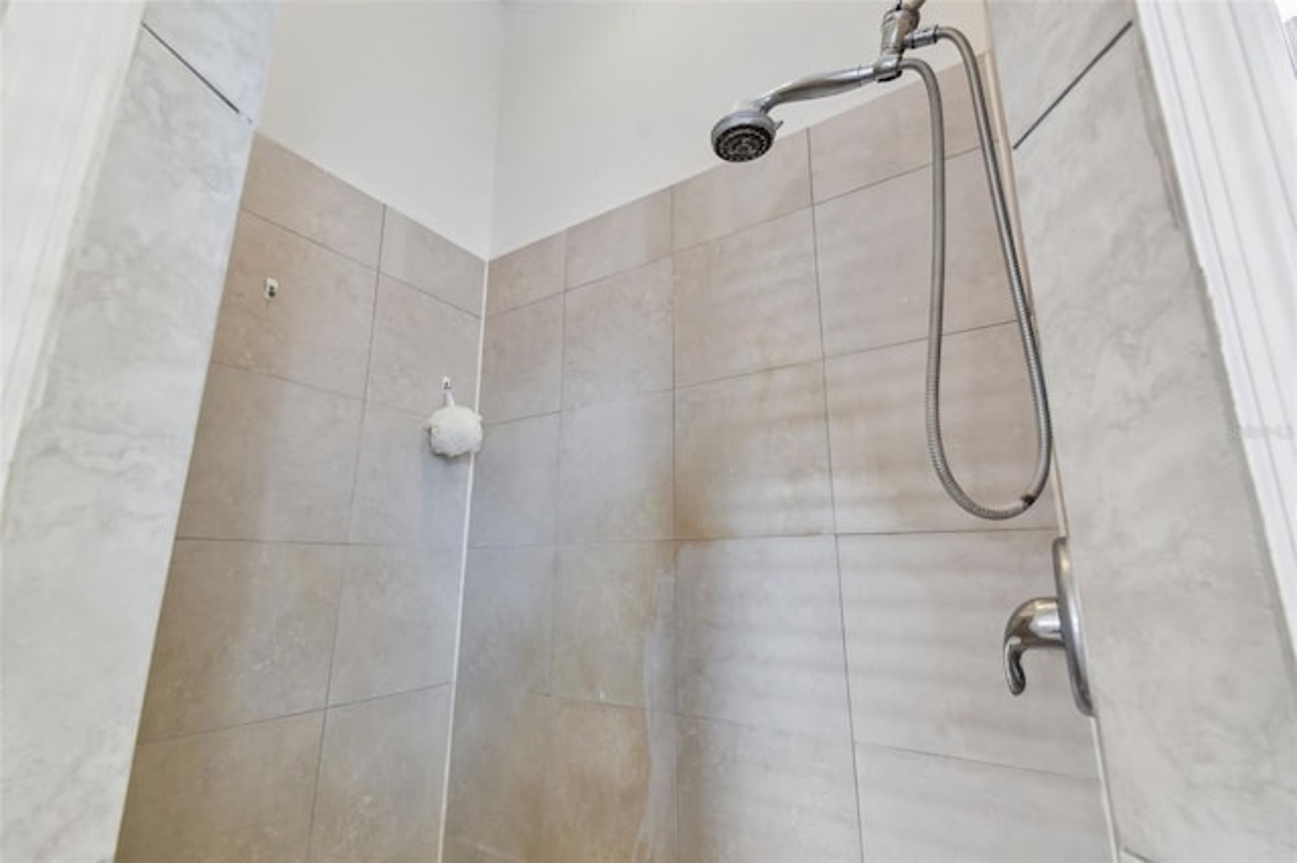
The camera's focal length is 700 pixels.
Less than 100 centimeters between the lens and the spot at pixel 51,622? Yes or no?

Yes.

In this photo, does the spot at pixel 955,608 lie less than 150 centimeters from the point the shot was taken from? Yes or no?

Yes.

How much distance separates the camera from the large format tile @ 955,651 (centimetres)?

97.0 centimeters.

